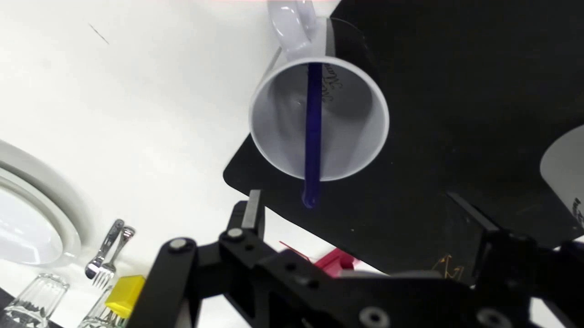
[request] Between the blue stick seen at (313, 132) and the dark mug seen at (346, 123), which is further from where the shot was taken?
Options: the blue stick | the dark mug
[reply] the dark mug
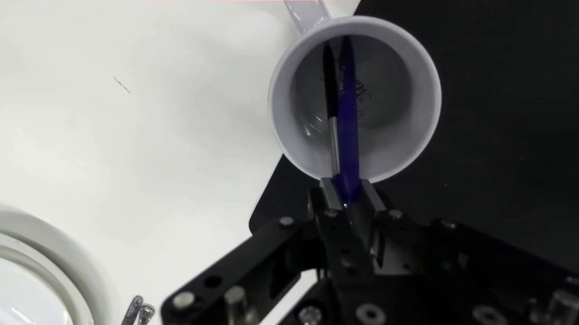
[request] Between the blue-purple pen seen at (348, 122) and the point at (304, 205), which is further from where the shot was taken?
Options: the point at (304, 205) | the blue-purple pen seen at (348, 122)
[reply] the point at (304, 205)
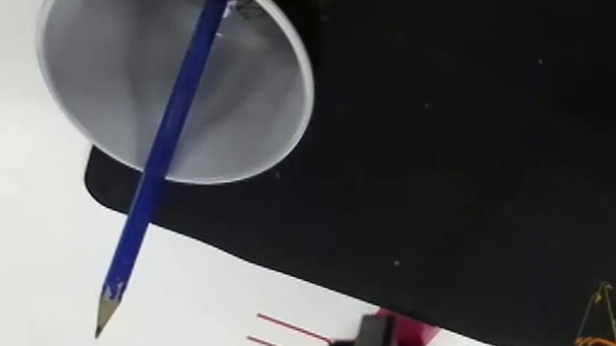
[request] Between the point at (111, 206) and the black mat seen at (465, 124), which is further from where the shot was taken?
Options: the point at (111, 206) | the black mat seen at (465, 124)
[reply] the point at (111, 206)
